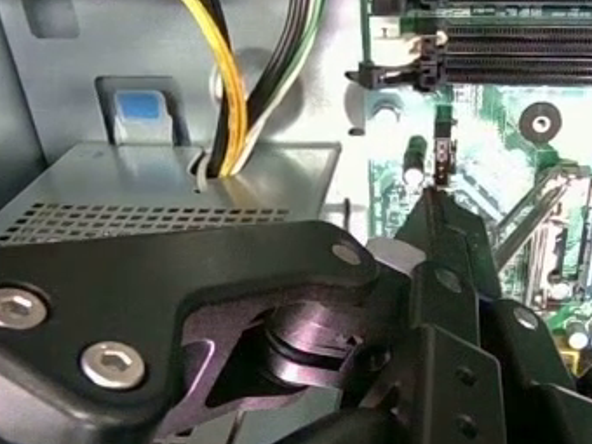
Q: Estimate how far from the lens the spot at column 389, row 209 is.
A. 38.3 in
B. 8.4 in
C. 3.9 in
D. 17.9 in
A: B
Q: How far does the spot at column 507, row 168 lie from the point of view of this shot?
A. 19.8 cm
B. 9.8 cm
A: A
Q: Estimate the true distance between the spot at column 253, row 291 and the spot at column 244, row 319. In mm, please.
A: 6 mm
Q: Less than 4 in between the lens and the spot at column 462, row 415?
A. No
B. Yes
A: B
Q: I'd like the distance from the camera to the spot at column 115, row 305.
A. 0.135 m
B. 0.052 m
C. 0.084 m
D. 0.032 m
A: C
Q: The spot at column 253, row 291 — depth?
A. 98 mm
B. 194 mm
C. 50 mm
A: A
